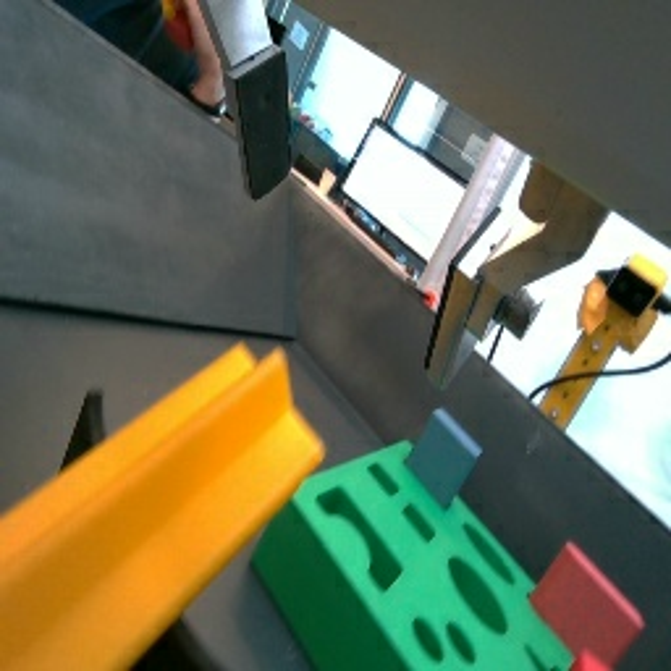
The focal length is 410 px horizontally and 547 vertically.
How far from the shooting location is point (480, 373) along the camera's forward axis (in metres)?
0.524

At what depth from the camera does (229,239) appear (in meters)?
0.521

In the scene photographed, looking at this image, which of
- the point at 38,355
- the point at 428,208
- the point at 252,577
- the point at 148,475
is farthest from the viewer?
the point at 428,208

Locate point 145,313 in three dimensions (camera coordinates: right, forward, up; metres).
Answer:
(-0.178, 0.398, 0.016)

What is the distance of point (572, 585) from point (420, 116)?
4.557 metres

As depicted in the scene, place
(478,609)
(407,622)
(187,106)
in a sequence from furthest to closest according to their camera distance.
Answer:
(187,106) → (478,609) → (407,622)

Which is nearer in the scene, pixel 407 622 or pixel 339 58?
pixel 407 622

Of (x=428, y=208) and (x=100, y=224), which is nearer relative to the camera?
(x=100, y=224)

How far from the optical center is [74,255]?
34.4 centimetres

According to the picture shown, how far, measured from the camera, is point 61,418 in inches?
10.27

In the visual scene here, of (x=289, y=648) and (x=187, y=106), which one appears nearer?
(x=289, y=648)

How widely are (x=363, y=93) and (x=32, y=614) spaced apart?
4990mm

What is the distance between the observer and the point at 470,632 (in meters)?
0.270

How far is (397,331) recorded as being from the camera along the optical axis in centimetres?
57.3

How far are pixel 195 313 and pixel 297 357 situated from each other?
6.79 inches

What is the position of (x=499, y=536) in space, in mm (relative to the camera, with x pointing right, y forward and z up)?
(205, 485, -180)

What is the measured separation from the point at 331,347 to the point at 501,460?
254 mm

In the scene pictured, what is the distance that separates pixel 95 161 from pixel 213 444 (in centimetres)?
33.0

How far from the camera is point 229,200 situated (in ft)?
1.745

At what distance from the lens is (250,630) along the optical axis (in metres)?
0.236

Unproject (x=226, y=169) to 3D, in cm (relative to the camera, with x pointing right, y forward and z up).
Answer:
(-13.3, 53.7, 16.4)

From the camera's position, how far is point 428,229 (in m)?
2.326

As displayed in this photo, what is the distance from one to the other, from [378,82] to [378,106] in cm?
21.4
